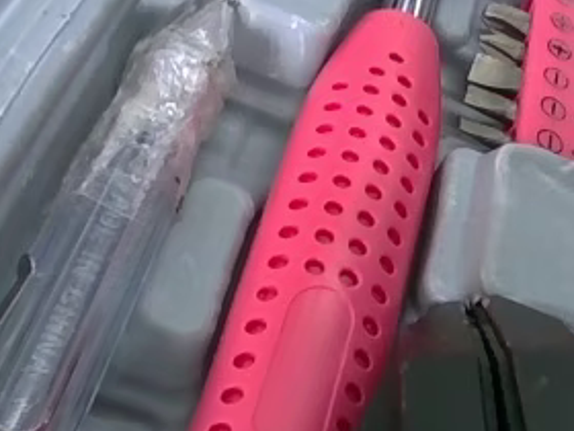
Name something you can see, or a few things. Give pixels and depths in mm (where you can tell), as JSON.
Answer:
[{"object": "hammer", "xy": [314, 384], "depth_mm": 93}, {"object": "pink bit holder", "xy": [562, 74], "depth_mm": 135}, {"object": "clear-handled screwdriver", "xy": [68, 323]}]

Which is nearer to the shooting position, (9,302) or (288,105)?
(9,302)

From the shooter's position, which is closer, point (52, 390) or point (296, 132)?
point (52, 390)

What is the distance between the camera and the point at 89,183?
0.108 m

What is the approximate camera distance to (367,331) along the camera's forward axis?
102 mm

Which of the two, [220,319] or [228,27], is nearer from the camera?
[220,319]

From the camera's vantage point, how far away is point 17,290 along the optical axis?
0.326 feet

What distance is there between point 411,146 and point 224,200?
2.8 cm

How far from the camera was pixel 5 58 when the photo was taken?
10.9 cm

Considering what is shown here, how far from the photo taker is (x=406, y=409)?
72 millimetres

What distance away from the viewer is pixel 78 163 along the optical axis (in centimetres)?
10.9

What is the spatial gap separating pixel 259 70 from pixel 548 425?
81 millimetres

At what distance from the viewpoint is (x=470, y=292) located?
0.346 ft

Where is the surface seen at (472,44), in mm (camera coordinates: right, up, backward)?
(34, 31, -145)

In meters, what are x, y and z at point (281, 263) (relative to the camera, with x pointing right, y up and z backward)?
(0.000, -0.006, -0.104)

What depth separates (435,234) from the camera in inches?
4.45

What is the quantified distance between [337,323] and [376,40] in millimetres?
52
